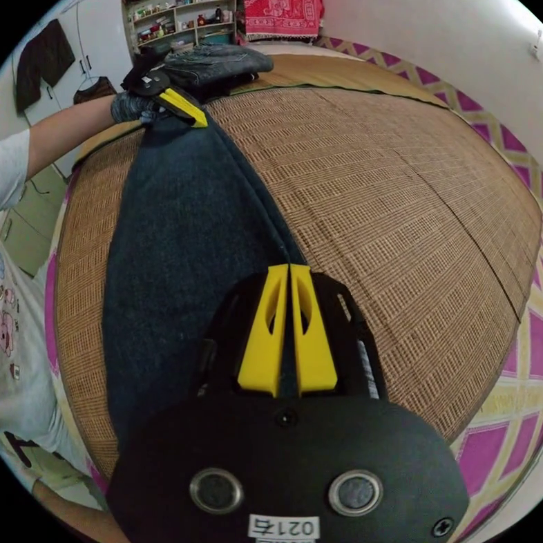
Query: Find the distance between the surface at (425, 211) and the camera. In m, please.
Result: 0.307 m
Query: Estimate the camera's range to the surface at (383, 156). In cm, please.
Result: 36.8 cm
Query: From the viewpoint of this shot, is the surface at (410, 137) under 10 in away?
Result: No
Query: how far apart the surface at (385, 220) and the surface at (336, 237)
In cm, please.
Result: 10.7 cm
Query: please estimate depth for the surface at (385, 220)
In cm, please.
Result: 29.0 cm
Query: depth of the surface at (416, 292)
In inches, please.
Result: 9.5 in
